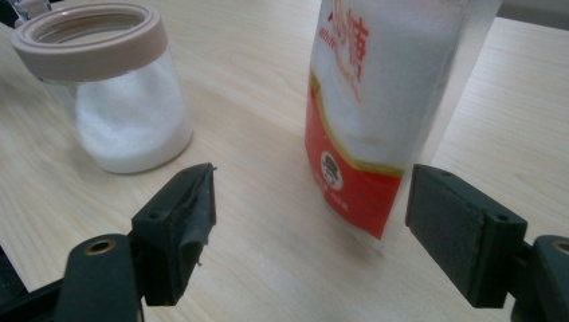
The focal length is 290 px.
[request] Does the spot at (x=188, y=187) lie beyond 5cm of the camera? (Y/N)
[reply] Y.
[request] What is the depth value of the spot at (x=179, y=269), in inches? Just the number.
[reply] 2.6
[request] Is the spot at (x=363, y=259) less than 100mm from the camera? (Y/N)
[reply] N.
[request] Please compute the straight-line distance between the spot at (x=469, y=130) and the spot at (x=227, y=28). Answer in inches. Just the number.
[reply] 12.9
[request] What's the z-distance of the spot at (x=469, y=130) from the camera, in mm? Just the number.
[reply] 243
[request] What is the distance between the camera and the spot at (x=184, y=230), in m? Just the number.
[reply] 0.070
